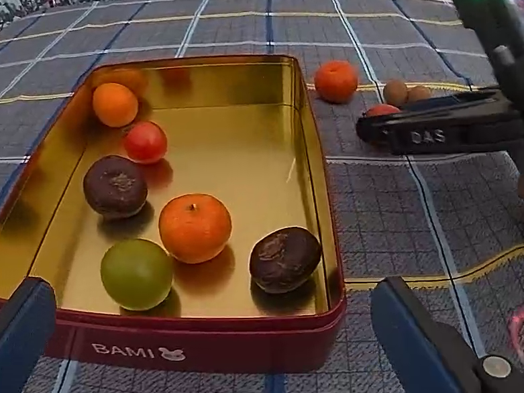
To move the red fruit near (143,141) toward the frame edge it is already nearest, should the wrist yaw left or right? -> right
Suppose a bug flipped the camera feed horizontally. Would the red fruit near (143,141) then show up to the right or left of the dark brown fruit near (285,256)? -> right
Under the convention that brightness falls off with distance from the lens in a depth image, which object shows up more dimly, the red fruit near (143,141) or the dark brown fruit near (285,256)? -> the red fruit
